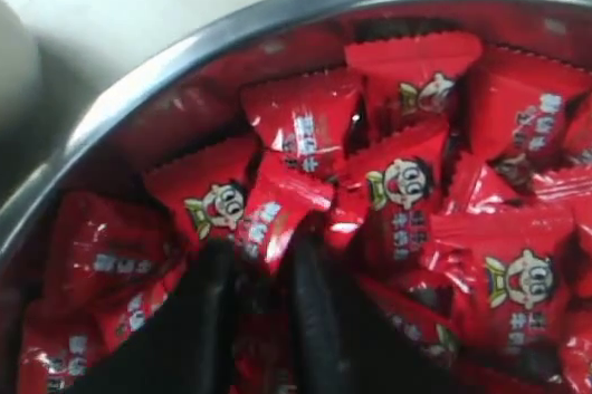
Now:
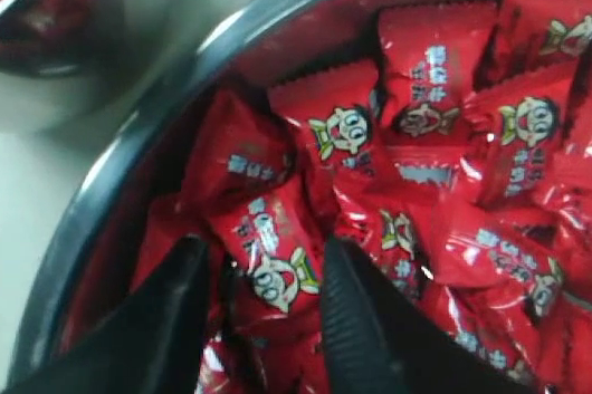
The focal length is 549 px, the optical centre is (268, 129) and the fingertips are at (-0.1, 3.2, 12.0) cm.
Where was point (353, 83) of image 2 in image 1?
[230, 158]
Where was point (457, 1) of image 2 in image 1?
[319, 71]
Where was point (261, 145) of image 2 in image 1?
[131, 239]
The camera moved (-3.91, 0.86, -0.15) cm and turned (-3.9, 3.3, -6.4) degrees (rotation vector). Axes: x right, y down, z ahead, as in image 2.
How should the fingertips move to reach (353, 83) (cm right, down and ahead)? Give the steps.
In image 1: (230, 158)
Lens distortion: small
Corrected for the turn = (230, 158) rotated by (3.9, -3.3, 6.4) degrees = (197, 115)
Shift in x = 197 - 353 = -156 px
Pixels from centre = 197 - 268 = -71 px
Depth = (focal length * move right - pixels from centre * move ahead) / shift = (549 * (-3.91) - (-71) * (-0.15)) / (-156) = (-2146.59 - 10.65) / (-156) = -2157.24 / (-156) = 13.8 cm
Right of the camera = (x - centre x) * depth / focal length = (353 - 268) * 13.8 / 549 = 2.1 cm
Down from the camera = (y - centre y) * depth / focal length = (83 - 129) * 13.8 / 549 = -1.2 cm
Offset = (right, down, depth) - fingertips = (2.1, -1.2, 13.8) - (-0.1, 3.2, 12.0) = (2.2, -4.4, 1.8) cm
Between the fingers? no
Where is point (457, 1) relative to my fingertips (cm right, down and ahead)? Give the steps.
In image 1: (319, 71)
Lens distortion: small
Corrected for the turn = (319, 71) rotated by (3.9, -3.3, 6.4) degrees = (296, 38)
Shift in x = 296 - 457 = -161 px
Pixels from centre = 296 - 268 = 28 px
Depth = (focal length * move right - pixels from centre * move ahead) / shift = (549 * (-3.91) - 28 * (-0.15)) / (-161) = (-2146.59 - (-4.2)) / (-161) = -2142.39 / (-161) = 13.3 cm
Right of the camera = (x - centre x) * depth / focal length = (457 - 268) * 13.3 / 549 = 4.6 cm
Down from the camera = (y - centre y) * depth / focal length = (1 - 129) * 13.3 / 549 = -3.1 cm
Offset = (right, down, depth) - fingertips = (4.6, -3.1, 13.3) - (-0.1, 3.2, 12.0) = (4.7, -6.3, 1.3) cm
Between the fingers? no
